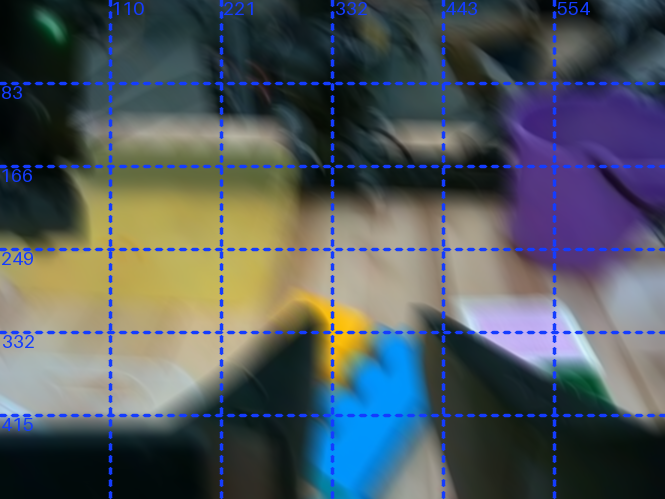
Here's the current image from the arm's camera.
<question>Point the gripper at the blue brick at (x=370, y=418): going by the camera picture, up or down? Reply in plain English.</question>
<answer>In the picture, down.</answer>
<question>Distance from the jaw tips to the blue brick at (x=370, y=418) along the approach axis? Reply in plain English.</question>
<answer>Approximately 0.140 m.</answer>
